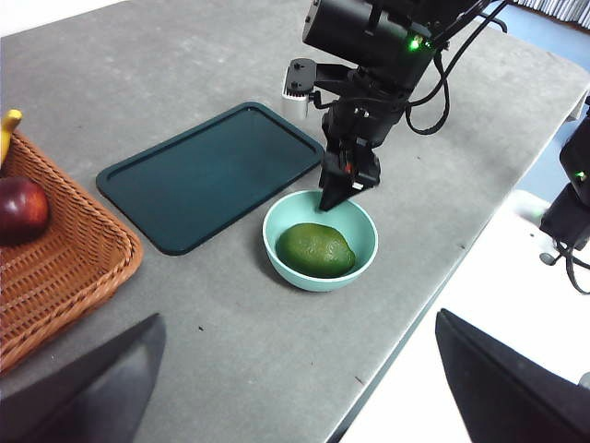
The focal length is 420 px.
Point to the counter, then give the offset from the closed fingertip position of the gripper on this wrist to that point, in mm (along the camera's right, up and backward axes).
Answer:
[231, 361], offset (-67, -101, -270)

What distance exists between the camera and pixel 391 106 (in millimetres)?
412

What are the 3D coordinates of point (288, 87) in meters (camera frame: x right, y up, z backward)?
(-0.014, 0.133, -0.413)

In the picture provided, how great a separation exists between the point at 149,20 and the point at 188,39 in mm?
94

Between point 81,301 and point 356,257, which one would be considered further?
point 356,257

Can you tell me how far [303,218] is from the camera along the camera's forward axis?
0.483m

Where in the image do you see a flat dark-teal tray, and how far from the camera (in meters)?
(185, 185), 0.524 meters

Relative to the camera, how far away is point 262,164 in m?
0.563

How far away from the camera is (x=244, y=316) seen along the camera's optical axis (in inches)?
16.70

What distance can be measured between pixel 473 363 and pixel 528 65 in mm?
917

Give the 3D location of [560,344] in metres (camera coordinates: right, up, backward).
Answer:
(0.273, -0.129, -0.443)

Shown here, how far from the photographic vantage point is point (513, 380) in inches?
3.27

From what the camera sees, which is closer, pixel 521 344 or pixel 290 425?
pixel 290 425

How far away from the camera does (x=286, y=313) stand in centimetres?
43.2

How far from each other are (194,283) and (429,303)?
0.255 m

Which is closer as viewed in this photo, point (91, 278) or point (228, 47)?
point (91, 278)

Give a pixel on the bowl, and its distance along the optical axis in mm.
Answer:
[361,263], 440 mm

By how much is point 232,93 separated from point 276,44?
7.04 inches

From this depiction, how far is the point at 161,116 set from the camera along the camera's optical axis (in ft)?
1.991

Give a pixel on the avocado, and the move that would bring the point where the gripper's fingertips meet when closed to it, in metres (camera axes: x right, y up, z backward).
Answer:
(315, 250), offset (0.013, 0.000, -0.310)

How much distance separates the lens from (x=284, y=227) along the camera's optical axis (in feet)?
1.553
